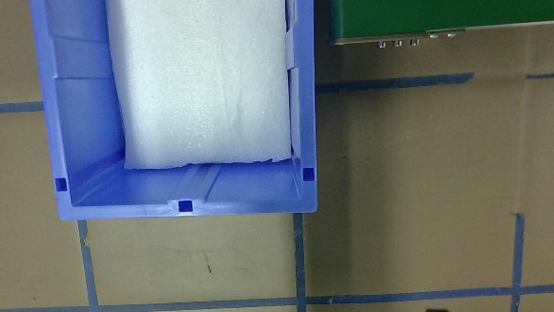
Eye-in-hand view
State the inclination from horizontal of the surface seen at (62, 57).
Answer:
86 degrees
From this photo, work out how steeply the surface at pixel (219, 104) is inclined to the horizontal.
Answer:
0 degrees
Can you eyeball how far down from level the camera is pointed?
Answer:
79 degrees
